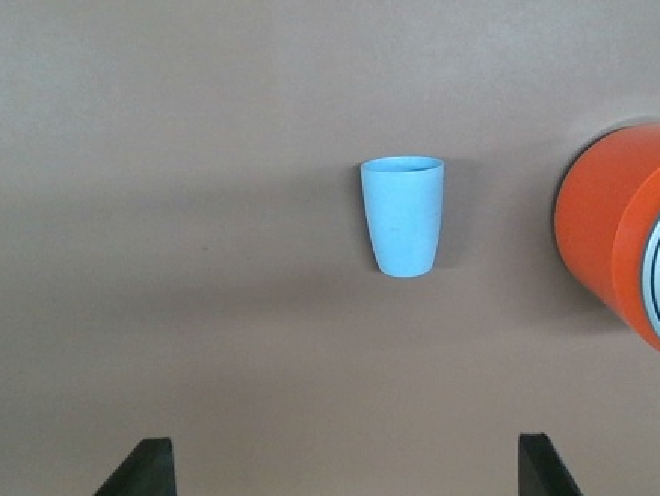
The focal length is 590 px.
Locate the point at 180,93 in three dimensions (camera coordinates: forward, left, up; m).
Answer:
(0.590, 0.147, 0.154)

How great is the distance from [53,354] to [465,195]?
1.593 ft

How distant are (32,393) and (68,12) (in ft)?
1.370

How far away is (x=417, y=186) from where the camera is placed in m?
0.515

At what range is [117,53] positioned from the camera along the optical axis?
1.925 ft

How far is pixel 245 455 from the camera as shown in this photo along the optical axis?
27.09 inches

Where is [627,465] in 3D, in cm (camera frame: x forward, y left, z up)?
(63.8, -33.7, -24.7)

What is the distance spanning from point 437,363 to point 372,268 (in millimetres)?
128

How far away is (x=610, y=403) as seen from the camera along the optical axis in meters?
0.621

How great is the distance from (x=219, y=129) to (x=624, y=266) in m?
0.397

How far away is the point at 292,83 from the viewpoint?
0.575m

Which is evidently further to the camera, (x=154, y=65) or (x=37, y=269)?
(x=37, y=269)

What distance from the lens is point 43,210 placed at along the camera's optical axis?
638 millimetres

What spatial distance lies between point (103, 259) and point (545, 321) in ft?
1.560

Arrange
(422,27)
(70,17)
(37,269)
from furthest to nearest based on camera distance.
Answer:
1. (37,269)
2. (70,17)
3. (422,27)

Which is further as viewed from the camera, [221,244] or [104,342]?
[104,342]

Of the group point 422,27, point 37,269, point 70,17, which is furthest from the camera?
point 37,269

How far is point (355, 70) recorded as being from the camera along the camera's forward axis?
56.4 cm

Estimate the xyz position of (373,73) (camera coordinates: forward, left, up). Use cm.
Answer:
(56.3, -4.3, 17.0)

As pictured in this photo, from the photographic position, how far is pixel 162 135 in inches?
23.74

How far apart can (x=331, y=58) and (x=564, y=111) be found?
9.18 inches

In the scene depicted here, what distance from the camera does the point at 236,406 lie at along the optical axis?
67.3cm
